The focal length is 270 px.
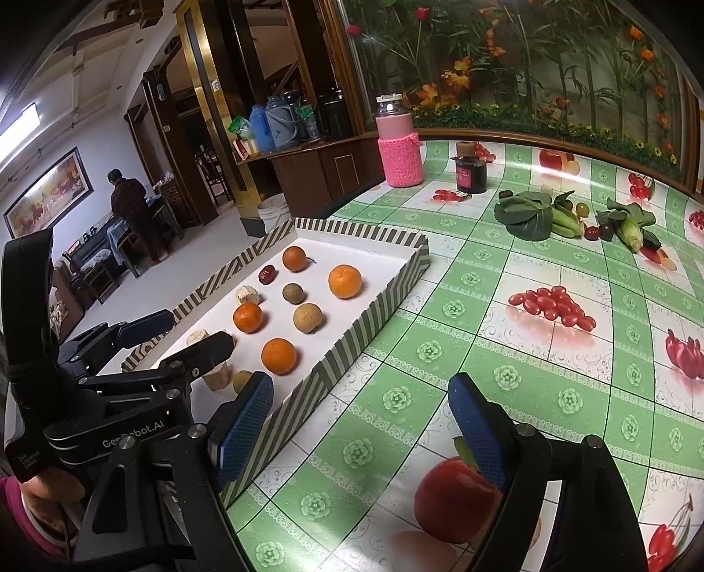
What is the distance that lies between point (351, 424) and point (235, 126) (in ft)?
6.66

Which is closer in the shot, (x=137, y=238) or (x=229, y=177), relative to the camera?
(x=229, y=177)

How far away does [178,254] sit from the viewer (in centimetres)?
269.1

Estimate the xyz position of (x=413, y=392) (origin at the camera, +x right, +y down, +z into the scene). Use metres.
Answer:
(0.040, 0.066, 0.191)

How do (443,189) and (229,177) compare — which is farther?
(229,177)

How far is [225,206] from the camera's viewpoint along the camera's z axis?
3.57 m

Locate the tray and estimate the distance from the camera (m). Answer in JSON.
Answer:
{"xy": [387, 304], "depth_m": 0.235}

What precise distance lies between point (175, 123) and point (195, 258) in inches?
78.28

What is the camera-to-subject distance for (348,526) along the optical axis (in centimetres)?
12.6

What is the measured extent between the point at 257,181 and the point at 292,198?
1.629 feet

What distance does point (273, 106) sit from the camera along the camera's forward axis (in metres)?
1.22

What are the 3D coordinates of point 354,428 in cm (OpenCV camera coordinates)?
(-0.3, 8.9, 17.8)

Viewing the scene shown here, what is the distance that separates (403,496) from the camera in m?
0.14

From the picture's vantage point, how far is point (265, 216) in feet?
6.09

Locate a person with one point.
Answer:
(130, 211)

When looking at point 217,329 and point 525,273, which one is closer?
point 525,273

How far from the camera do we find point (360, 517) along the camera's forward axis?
0.13 meters

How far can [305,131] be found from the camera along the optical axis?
4.550 ft

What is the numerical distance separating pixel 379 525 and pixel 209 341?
6.01 inches
